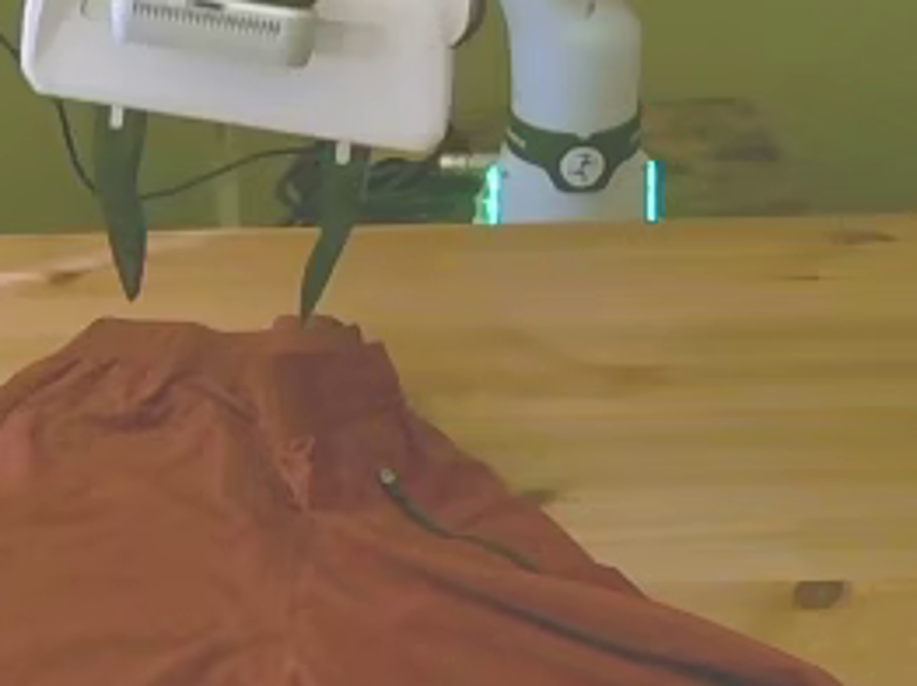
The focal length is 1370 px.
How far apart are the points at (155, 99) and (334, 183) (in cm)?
9.1
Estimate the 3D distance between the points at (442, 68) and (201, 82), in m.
0.11
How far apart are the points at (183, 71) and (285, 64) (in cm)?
4.8
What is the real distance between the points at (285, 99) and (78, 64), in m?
0.10
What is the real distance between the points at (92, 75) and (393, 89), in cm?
14.0
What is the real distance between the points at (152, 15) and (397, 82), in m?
0.12
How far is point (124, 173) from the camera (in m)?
0.66
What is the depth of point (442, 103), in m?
0.62
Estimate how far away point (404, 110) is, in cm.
62.0
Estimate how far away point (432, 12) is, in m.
0.60
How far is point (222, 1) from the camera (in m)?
0.60
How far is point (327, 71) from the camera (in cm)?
61.9
